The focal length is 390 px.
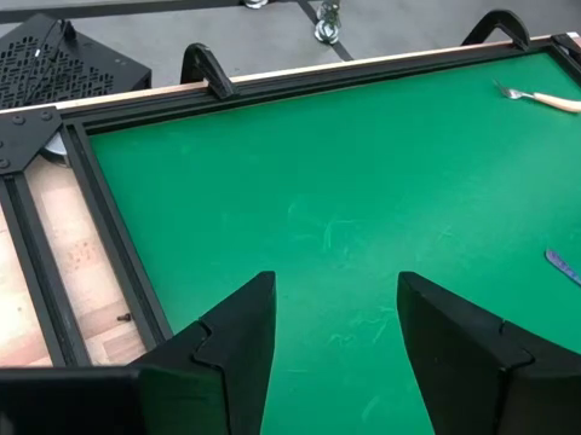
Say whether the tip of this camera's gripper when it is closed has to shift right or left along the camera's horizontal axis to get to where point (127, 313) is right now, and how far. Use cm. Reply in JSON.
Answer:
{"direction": "left", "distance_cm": 13.8}

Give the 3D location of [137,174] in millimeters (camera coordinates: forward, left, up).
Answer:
(363, 140, 39)

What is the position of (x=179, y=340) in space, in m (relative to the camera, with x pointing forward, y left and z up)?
(0.067, 0.019, -0.021)

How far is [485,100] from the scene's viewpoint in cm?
59.6

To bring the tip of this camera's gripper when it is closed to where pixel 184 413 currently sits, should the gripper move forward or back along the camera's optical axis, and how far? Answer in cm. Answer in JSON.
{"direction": "back", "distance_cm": 6.4}

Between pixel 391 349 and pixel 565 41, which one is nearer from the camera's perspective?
pixel 391 349

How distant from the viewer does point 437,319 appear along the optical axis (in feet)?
0.26

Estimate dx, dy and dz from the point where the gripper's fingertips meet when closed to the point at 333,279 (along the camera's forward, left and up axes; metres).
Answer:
(0.259, -0.027, -0.039)

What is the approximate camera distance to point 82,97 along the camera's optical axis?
2.340 feet

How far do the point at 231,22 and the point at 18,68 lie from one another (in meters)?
1.31

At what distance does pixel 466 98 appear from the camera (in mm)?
582

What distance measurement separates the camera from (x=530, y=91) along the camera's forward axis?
2.143 feet

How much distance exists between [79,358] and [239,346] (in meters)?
0.26

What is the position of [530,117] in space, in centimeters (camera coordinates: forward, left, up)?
(61.1, -38.4, 15.9)

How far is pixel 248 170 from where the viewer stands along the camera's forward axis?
401 mm

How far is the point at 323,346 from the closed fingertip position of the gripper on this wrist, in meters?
0.24

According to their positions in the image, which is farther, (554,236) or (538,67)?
(538,67)

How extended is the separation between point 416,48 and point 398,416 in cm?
224.4

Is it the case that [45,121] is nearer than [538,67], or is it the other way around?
[45,121]

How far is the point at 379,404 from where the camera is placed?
1.058 feet

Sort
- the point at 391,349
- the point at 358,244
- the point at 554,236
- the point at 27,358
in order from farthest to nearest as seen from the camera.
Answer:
the point at 554,236, the point at 358,244, the point at 391,349, the point at 27,358

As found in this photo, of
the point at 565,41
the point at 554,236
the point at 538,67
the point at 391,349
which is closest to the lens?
the point at 391,349

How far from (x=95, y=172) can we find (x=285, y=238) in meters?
0.17

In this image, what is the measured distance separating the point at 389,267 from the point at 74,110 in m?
0.33

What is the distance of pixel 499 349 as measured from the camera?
62 mm

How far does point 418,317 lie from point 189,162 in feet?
1.08

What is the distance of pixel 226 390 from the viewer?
0.199 feet
